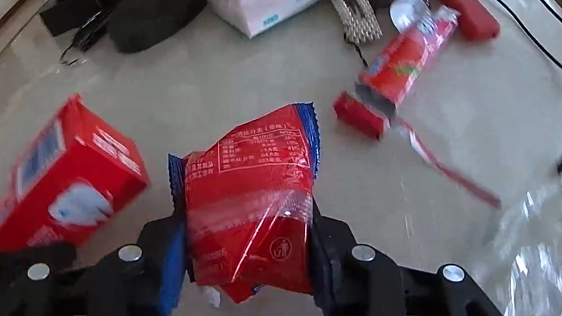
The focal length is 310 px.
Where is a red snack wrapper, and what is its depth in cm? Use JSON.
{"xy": [248, 190], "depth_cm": 9.4}
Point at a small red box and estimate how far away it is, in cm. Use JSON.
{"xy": [79, 172], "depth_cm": 10.7}
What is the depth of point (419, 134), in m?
0.148
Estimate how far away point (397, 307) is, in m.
0.054
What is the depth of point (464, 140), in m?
0.138
